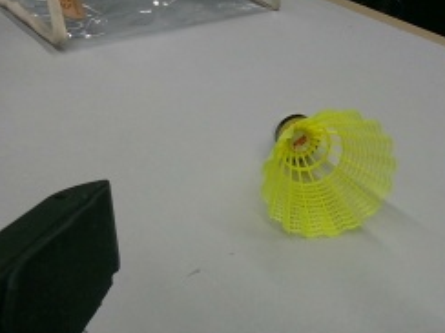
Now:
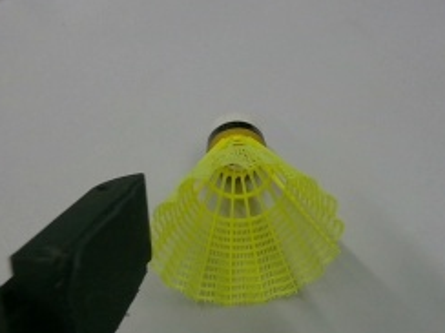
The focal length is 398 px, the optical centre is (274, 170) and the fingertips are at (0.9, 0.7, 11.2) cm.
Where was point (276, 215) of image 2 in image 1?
[335, 177]
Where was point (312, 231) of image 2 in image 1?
[368, 183]
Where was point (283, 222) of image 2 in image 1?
[343, 180]
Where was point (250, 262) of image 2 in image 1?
[321, 210]
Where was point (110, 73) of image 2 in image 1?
[181, 96]
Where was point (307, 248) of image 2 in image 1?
[367, 194]
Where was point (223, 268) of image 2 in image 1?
[302, 214]
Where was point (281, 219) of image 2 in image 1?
[341, 178]
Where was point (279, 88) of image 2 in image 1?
[320, 98]
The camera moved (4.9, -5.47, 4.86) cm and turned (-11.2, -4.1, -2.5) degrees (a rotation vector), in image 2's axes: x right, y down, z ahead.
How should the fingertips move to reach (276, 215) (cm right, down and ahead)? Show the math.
In image 1: (335, 177)
Lens distortion: small
With the camera's turn undone = (335, 177) rotated by (11.2, 4.1, 2.5) degrees = (367, 101)
Disparity in y = 101 − 215 = -114 px
Pixels from centre = 101 − 170 = -69 px
Depth = (focal length × move down − pixels from centre × move ahead) ÷ disparity = (398 × (-5.47) − (-69) × 4.86) ÷ (-114) = (-2177.06 − (-335.34)) ÷ (-114) = -1841.72 ÷ (-114) = 16.2 cm
Right of the camera = (x − centre x) × depth ÷ focal length = (276 − 274) × 16.2 ÷ 398 = 0.1 cm
Down from the camera = (y − centre y) × depth ÷ focal length = (215 − 170) × 16.2 ÷ 398 = 1.8 cm
Offset = (right, down, depth) − fingertips = (0.1, 1.8, 16.2) − (0.9, 0.7, 11.2) = (-0.8, 1.1, 5.0) cm
Between the fingers? no
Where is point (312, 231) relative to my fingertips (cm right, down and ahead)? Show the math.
In image 1: (368, 183)
Lens distortion: small
With the camera's turn undone = (368, 183) rotated by (11.2, 4.1, 2.5) degrees = (401, 109)
Disparity in y = 109 − 231 = -122 px
Pixels from centre = 109 − 170 = -61 px
Depth = (focal length × move down − pixels from centre × move ahead) ÷ disparity = (398 × (-5.47) − (-61) × 4.86) ÷ (-122) = (-2177.06 − (-296.46)) ÷ (-122) = -1880.6 ÷ (-122) = 15.4 cm
Right of the camera = (x − centre x) × depth ÷ focal length = (312 − 274) × 15.4 ÷ 398 = 1.5 cm
Down from the camera = (y − centre y) × depth ÷ focal length = (231 − 170) × 15.4 ÷ 398 = 2.4 cm
Offset = (right, down, depth) − fingertips = (1.5, 2.4, 15.4) − (0.9, 0.7, 11.2) = (0.6, 1.7, 4.2) cm
Between the fingers? no
